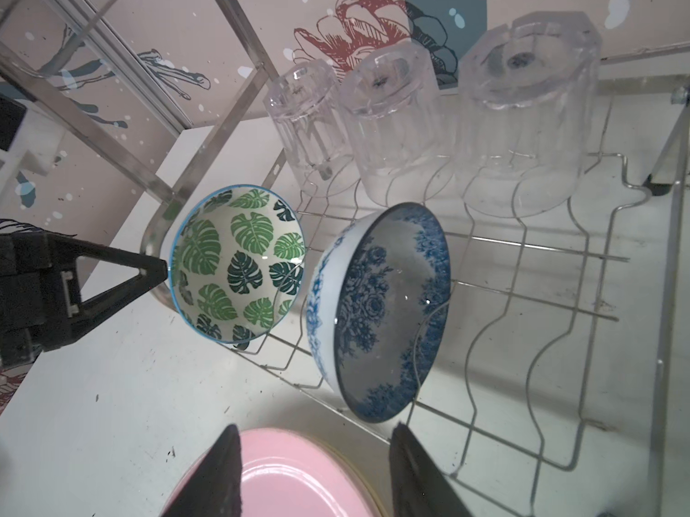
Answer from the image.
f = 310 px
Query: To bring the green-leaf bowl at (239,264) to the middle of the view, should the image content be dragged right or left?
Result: right
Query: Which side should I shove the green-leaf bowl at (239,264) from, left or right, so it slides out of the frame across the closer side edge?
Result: right
